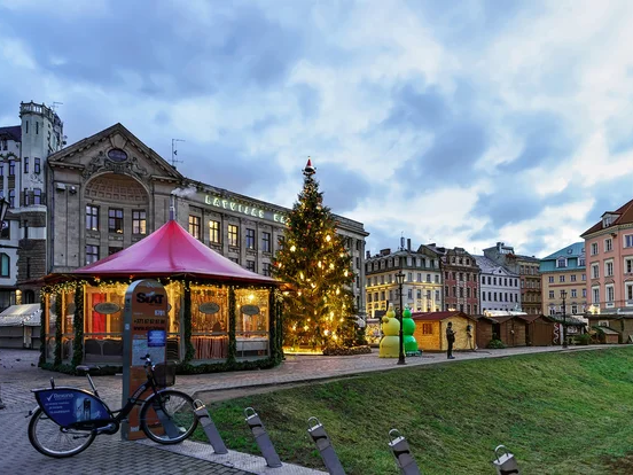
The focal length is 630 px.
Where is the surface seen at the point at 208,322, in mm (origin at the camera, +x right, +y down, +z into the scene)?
(-3771, 2973, 21943)

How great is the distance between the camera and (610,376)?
31950 millimetres

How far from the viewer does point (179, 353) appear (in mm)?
20978

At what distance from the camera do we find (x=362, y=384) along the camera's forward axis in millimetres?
18540

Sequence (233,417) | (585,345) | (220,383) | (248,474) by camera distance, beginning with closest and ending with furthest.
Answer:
(248,474) < (233,417) < (220,383) < (585,345)

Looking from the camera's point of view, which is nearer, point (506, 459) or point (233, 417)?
point (506, 459)

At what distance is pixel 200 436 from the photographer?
10229mm

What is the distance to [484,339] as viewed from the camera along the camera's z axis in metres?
40.4

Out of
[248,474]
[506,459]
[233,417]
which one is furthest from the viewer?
[233,417]

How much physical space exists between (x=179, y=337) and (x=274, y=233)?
132ft

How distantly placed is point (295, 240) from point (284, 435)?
2245cm

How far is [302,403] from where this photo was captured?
15.0 metres

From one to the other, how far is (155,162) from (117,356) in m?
30.8

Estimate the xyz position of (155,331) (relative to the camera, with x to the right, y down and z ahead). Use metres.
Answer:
(-2.58, 1.50, 10.12)

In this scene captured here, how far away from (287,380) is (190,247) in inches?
284

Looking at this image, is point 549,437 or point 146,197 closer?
point 549,437

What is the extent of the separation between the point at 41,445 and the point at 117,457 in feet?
3.38

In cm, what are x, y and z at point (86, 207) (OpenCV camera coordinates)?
(-1706, -225, 4684)

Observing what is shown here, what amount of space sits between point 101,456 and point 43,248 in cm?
4360

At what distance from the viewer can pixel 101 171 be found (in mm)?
46837

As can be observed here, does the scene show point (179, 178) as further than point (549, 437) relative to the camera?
Yes

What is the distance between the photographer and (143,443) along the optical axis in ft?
31.5

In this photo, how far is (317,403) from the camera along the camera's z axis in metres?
15.5
